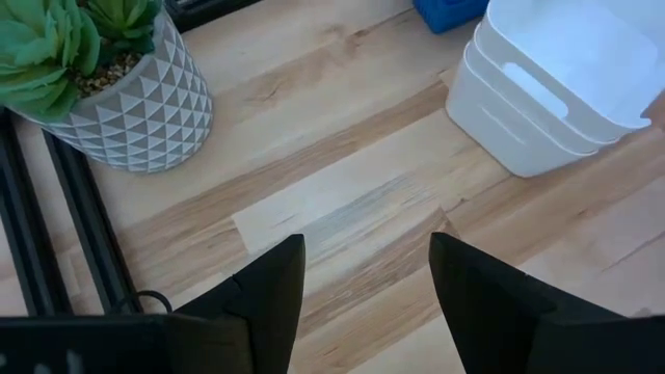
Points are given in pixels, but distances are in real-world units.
Q1. What's the length of the vector from the point at 118,54 to the point at 486,267?
A1. 27.4cm

Q2. What's the length of the vector from the point at 67,44 to the point at 500,104?
A2. 31.4cm

Q3. What's the length of the vector from the point at 584,332 to the point at 327,60?
A3. 37.4cm

Q4. Which of these is closer to the viewer: the point at 118,54 or the point at 486,267?
A4. the point at 486,267

Q5. How far off is the point at 67,44 from whoever took this picture?
A5. 19.9cm

